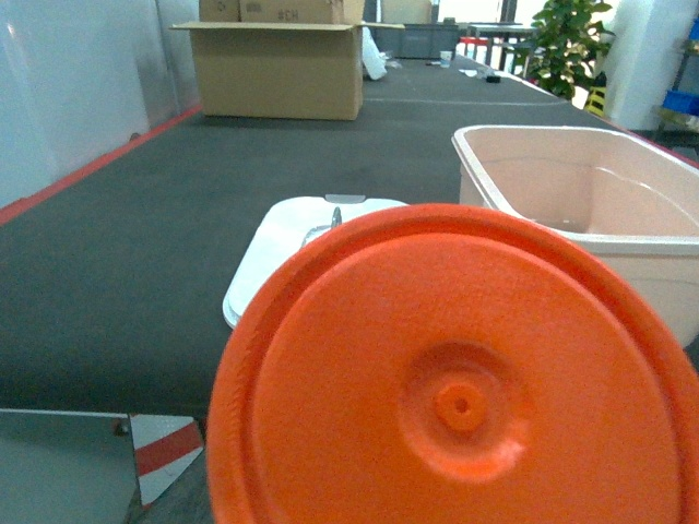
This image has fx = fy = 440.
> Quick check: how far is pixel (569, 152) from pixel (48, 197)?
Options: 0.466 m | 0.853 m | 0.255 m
0.853 m
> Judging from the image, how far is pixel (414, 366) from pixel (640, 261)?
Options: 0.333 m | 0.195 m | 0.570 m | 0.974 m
0.333 m
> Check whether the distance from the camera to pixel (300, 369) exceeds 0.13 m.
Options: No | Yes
No
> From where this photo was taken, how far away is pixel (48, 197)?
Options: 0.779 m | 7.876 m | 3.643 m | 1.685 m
0.779 m
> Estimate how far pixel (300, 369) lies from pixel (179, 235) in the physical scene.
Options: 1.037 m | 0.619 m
0.619 m
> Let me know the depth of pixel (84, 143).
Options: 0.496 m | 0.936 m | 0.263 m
0.936 m
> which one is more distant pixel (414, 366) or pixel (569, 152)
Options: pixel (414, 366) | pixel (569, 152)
pixel (569, 152)
